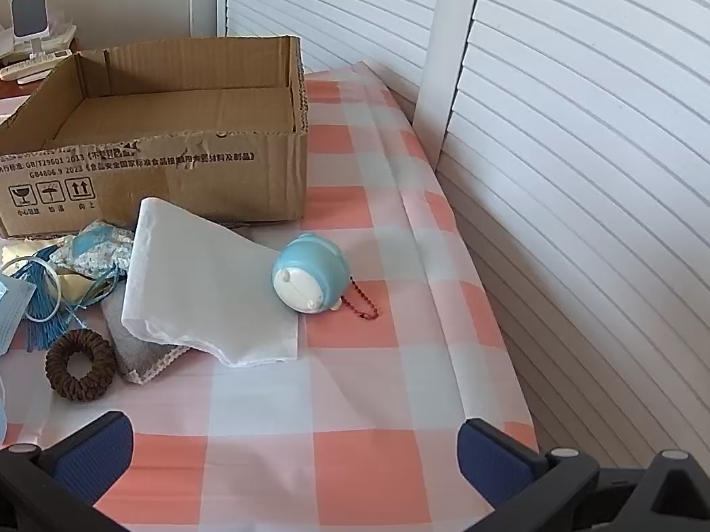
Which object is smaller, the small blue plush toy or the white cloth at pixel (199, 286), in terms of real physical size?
The small blue plush toy
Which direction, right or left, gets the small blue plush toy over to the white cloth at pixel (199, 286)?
Left
